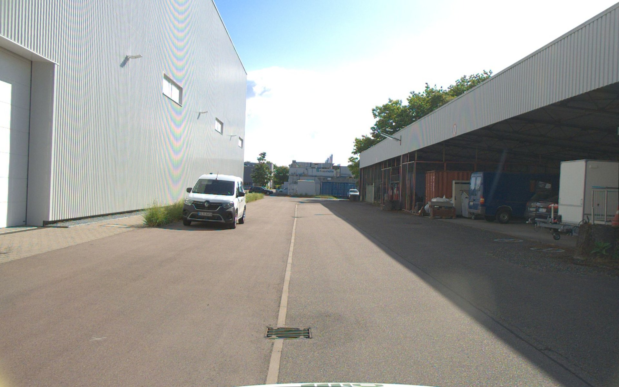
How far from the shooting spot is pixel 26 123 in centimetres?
1445

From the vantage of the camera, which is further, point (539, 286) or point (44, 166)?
point (44, 166)

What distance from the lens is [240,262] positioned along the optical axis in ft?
34.8

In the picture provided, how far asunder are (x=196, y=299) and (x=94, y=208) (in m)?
12.2

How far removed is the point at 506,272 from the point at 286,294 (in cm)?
435

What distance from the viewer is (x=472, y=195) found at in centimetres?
2534

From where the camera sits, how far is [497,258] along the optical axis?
11616mm

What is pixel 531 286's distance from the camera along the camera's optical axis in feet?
27.0

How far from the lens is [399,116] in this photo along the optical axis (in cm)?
7074

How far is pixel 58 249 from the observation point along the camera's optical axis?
10.7 metres

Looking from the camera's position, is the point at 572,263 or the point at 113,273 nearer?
the point at 113,273

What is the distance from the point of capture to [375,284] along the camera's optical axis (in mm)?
8497

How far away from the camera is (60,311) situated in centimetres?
598

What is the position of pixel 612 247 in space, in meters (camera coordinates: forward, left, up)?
(10.99, -6.29, -1.15)

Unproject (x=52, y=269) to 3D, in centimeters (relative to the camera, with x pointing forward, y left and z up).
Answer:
(849, 428, -122)

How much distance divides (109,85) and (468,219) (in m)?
17.8

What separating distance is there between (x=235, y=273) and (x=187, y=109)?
2402 cm

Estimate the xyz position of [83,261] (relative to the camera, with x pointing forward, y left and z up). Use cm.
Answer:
(955, 424, -124)

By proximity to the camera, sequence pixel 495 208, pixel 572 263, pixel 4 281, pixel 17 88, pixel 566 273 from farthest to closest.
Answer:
1. pixel 495 208
2. pixel 17 88
3. pixel 572 263
4. pixel 566 273
5. pixel 4 281

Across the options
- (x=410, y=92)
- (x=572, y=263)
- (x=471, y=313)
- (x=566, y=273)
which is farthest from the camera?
(x=410, y=92)

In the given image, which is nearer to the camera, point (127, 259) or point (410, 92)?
point (127, 259)

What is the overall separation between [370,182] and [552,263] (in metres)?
46.0

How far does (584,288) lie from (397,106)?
66.1m
